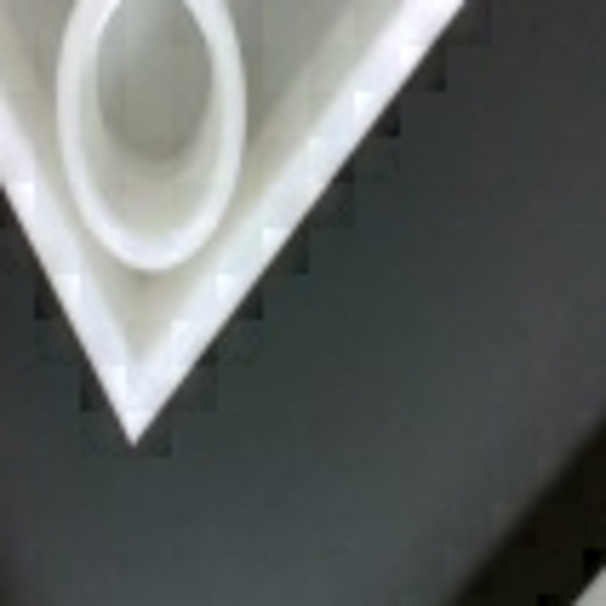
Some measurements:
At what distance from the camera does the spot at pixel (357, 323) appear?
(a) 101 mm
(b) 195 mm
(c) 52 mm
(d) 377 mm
(b)
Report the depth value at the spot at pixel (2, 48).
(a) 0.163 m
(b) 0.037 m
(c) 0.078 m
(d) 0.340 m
(a)
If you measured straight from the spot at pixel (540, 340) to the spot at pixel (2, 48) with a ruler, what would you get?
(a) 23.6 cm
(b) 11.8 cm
(b)
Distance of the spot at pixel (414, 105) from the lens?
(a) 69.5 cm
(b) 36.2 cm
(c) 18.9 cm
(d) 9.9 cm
(c)
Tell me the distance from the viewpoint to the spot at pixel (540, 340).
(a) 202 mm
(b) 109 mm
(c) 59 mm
(a)
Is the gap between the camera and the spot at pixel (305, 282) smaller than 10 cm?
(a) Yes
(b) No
(b)
